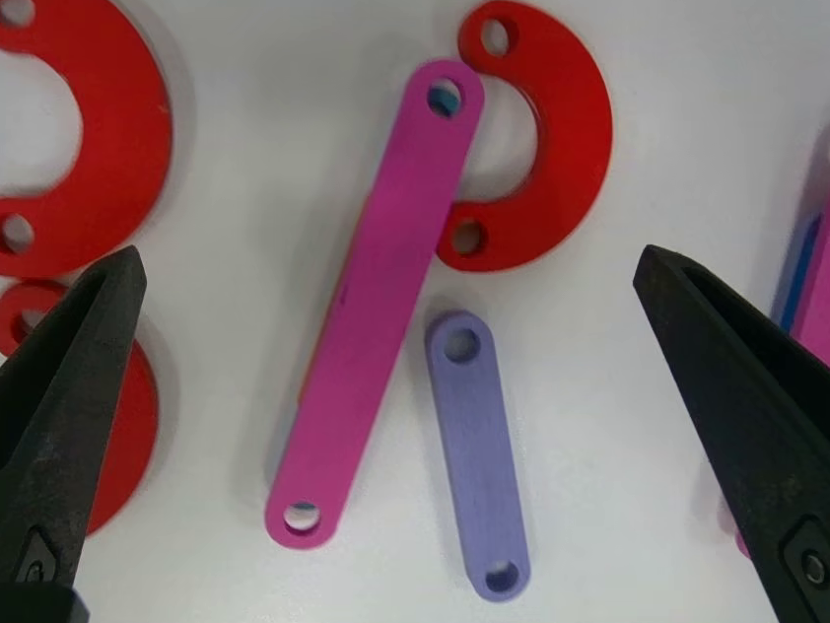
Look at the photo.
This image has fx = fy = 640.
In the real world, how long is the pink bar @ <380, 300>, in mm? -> about 132 mm
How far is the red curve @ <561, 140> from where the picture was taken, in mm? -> about 164 mm
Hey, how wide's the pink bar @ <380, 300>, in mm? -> about 20 mm
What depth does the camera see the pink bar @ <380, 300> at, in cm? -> about 16.2 cm
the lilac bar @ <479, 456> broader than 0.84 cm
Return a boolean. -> true
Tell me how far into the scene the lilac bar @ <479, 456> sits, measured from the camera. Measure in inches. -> about 6.9 in
